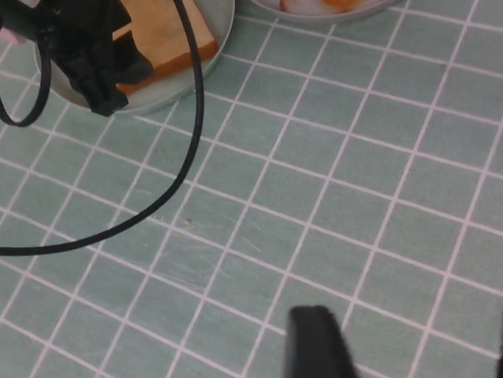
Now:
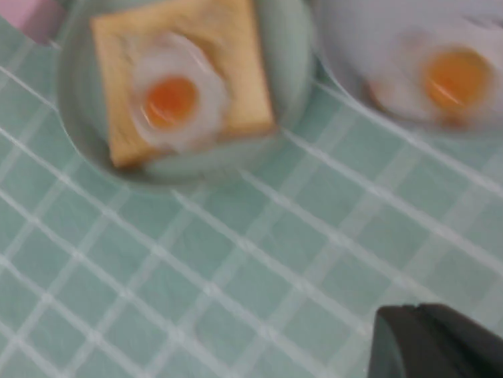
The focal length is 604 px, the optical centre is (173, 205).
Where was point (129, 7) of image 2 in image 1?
hidden
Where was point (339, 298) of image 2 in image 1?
[297, 160]
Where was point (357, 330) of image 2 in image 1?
[317, 179]
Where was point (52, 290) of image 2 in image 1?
[53, 223]
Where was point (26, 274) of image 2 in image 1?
[28, 218]
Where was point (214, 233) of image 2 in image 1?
[185, 142]
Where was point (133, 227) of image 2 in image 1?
[117, 156]
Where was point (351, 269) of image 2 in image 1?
[301, 137]
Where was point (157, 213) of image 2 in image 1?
[135, 140]
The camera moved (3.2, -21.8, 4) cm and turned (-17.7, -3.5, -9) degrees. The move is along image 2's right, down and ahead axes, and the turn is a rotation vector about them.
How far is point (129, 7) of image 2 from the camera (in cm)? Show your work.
In image 1: hidden, so can't triangulate
Estimated depth ≈ 46.1 cm
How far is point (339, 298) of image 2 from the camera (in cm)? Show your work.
In image 1: (297, 160)
Lens distortion: small
With the camera's turn undone = (297, 160) rotated by (17.7, 3.5, 9) degrees = (368, -14)
Disparity in y = -14 − 298 = -312 px
Pixels from centre = -14 − 205 = -219 px
Depth = (focal length × move down − pixels from centre × move ahead) / disparity = (604 × (-21.8) − (-219) × 4) / (-312) = (-13167.2 − (-876)) / (-312) = -12291.2 / (-312) = 39.4 cm
